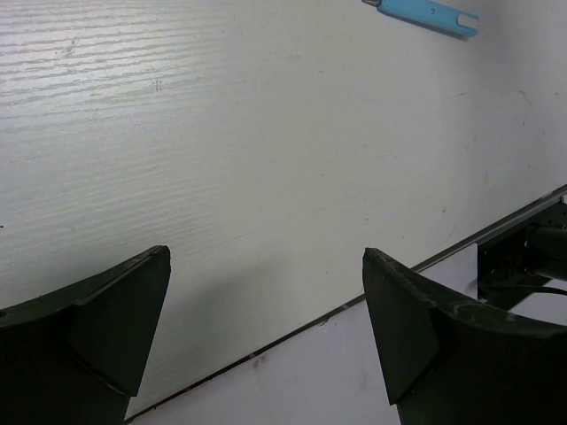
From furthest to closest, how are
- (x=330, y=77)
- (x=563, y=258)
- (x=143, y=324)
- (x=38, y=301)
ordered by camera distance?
(x=563, y=258) → (x=330, y=77) → (x=143, y=324) → (x=38, y=301)

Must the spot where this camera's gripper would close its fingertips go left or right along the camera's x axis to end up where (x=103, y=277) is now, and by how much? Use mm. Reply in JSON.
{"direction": "left", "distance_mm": 47}

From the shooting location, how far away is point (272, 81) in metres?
0.247

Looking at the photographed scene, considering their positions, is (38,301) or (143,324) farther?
(143,324)

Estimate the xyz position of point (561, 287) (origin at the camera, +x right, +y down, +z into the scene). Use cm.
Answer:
(43.2, 10.9, 52.3)

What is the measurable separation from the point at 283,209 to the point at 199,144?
0.079 meters

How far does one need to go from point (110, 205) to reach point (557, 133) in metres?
0.547

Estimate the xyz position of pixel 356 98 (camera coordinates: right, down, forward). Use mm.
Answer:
(66, -97, 286)

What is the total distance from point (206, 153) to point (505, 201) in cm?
37.4

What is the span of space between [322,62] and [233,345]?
0.225m

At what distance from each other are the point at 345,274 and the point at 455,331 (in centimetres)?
23.7

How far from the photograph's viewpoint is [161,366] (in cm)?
23.4

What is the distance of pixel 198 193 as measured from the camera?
0.232 metres

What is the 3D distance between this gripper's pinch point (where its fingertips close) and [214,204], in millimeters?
99

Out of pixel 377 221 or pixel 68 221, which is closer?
pixel 68 221

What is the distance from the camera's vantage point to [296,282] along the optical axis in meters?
0.279

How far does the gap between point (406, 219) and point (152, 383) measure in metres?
0.256

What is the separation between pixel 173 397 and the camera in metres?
0.239

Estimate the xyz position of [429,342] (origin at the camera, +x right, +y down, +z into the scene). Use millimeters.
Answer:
(37, 30, 83)

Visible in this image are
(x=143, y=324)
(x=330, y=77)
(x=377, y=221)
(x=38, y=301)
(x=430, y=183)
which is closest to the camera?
(x=38, y=301)

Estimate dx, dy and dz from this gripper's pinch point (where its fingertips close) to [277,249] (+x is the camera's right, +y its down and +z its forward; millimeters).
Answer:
(6, 9, 117)

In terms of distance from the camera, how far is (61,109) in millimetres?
188

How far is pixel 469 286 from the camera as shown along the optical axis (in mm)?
398

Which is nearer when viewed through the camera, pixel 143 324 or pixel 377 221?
pixel 143 324

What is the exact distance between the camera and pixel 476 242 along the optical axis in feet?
1.298

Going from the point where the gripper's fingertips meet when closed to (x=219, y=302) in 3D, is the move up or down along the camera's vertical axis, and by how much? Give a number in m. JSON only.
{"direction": "down", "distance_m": 0.045}

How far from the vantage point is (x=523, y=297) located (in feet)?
1.559
